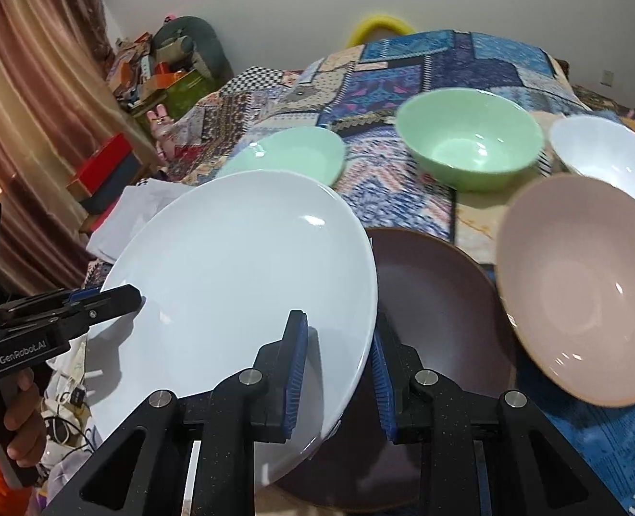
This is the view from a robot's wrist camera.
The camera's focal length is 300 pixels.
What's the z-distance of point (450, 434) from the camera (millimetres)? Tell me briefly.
Measured from the camera, point (450, 434) is 54 mm away.
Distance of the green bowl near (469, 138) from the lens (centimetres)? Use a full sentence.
The distance between the lens and the green bowl near (469, 138) is 27.4 cm.
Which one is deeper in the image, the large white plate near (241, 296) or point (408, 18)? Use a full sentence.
From the camera's viewpoint, the farther of point (408, 18) and the large white plate near (241, 296) is point (408, 18).
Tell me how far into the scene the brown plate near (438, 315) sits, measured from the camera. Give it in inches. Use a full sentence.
Looking through the camera, the brown plate near (438, 315) is about 6.7 in away.
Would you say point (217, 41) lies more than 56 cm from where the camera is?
yep
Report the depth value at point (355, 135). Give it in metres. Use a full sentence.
The estimated depth of point (355, 135) from the camera is 0.338 m.
